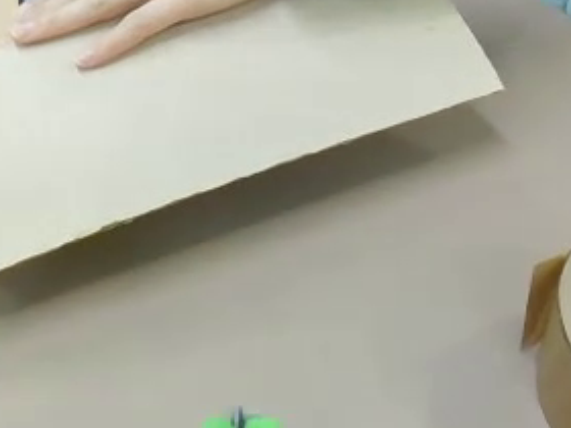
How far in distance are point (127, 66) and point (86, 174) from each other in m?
0.06

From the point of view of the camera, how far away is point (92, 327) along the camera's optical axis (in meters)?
0.34

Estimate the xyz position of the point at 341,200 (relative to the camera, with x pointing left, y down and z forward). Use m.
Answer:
(-0.030, -0.007, 0.389)

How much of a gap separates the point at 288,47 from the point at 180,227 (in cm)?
11.1

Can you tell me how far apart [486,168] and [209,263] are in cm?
16.2

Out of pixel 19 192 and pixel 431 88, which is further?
pixel 431 88

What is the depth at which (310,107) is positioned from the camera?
13.93 inches

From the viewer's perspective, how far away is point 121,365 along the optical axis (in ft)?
1.06

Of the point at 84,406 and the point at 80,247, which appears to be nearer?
the point at 84,406

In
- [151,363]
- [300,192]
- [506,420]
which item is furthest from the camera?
[300,192]

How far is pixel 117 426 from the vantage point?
298mm

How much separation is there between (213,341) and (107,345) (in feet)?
0.17

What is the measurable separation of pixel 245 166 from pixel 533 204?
0.508ft

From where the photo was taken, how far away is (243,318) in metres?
0.34

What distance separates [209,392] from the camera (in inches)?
12.12

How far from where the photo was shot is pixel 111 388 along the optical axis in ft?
1.03

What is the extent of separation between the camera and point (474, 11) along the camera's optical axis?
52.1 cm

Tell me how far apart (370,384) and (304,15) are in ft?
0.63

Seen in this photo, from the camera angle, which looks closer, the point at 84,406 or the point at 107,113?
the point at 84,406

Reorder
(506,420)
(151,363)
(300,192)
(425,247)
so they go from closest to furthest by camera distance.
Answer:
(506,420) → (151,363) → (425,247) → (300,192)

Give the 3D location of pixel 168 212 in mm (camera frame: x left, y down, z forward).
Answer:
(64, -1, 397)

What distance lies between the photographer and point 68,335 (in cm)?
33.9

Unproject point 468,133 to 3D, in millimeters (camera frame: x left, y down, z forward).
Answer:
(-108, -48, 420)
